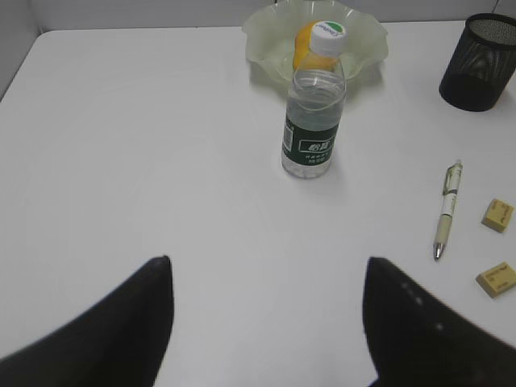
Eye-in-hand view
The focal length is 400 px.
Which of the yellow eraser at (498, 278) or the bottle at (316, 98) could be slid right, as the camera sees it, without getting any closer to the other?
The yellow eraser
To crop this photo so the bottle at (316, 98) stays in but the yellow eraser is cut off, which side should I trim from, right or left?
Right
With pixel rows counted downward from the top edge, which has the larger row number, the yellow eraser or the bottle at (316, 98)?
The yellow eraser
